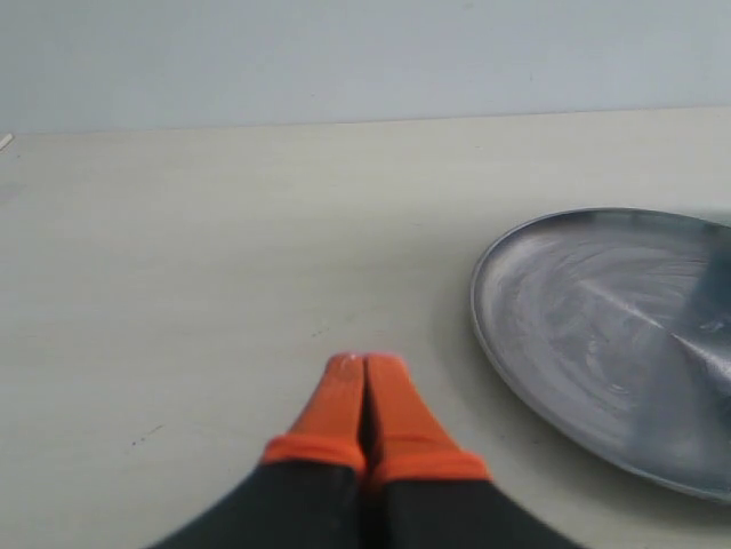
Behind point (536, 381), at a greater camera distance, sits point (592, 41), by 0.291 m.
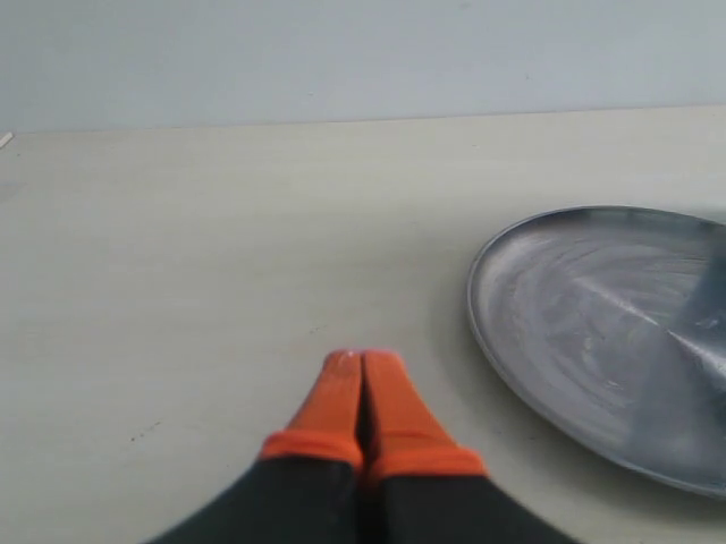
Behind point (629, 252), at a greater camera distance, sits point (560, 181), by 0.098 m.
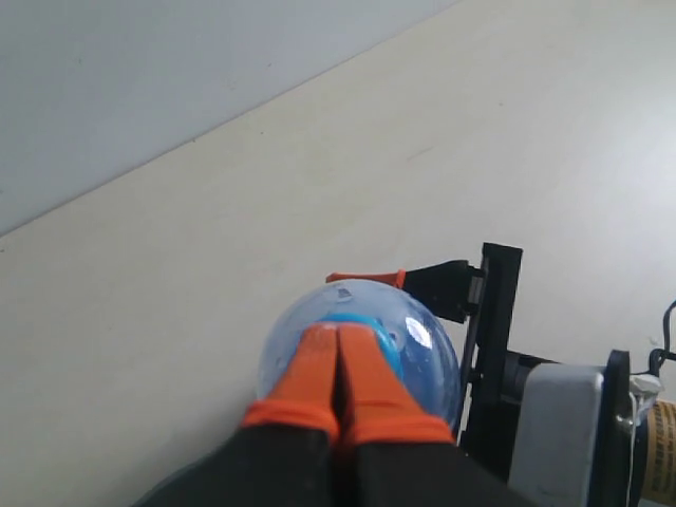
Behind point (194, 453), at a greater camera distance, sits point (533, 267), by 0.101 m.
